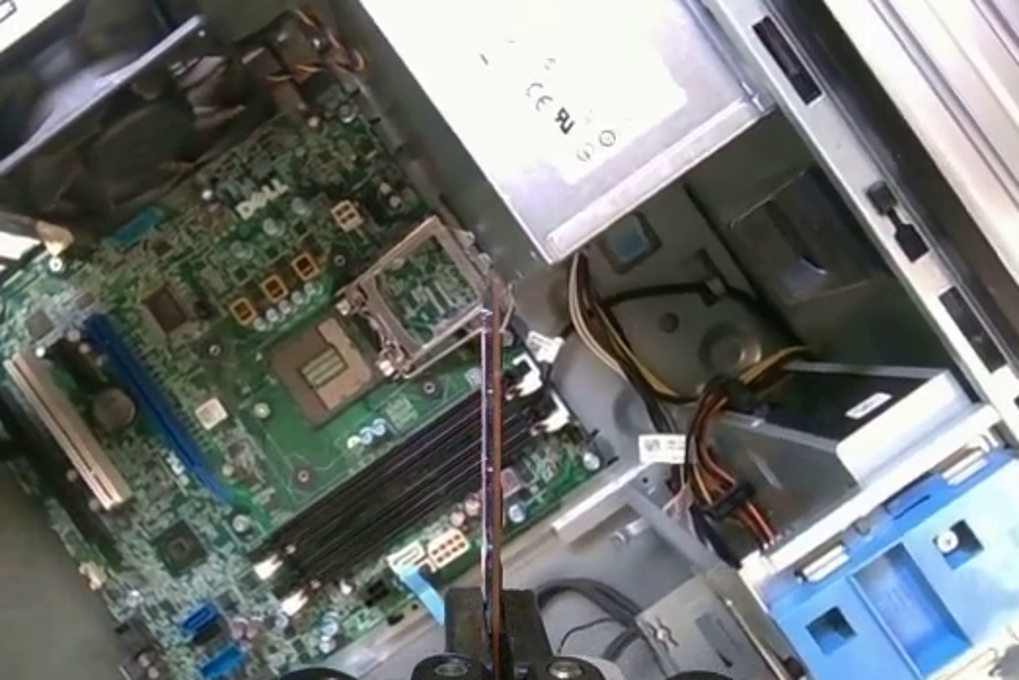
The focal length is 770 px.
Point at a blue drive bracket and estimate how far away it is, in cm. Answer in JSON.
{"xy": [957, 554], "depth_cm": 21.8}
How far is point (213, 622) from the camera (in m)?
0.373
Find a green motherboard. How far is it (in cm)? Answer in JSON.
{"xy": [230, 392], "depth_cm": 37.4}
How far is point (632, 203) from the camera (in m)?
0.225
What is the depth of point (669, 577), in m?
0.383
